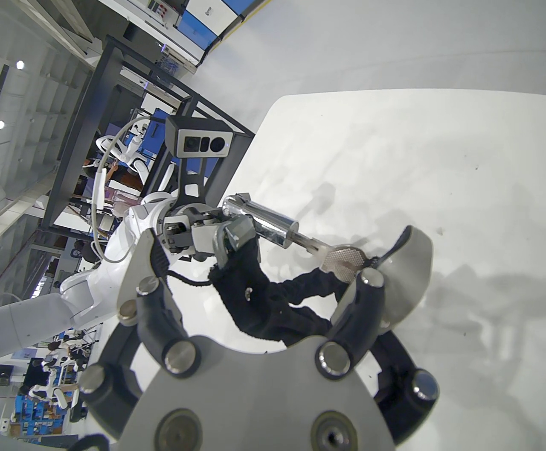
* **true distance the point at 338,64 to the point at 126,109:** 432 cm
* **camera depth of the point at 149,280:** 8 cm
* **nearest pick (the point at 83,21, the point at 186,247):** The point at 186,247
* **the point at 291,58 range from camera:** 209 cm
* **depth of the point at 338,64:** 153 cm
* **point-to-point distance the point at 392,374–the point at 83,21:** 755 cm
